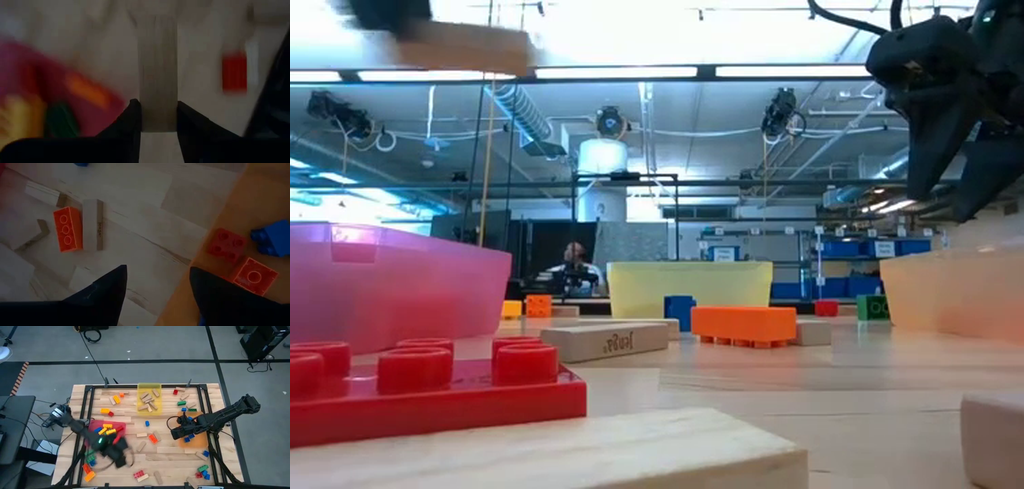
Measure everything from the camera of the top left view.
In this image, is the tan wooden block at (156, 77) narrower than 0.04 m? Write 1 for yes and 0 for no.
1
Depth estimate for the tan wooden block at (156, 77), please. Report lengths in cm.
About 9.8 cm from the camera.
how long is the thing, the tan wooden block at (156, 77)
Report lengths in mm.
I'd put the tan wooden block at (156, 77) at 78 mm.
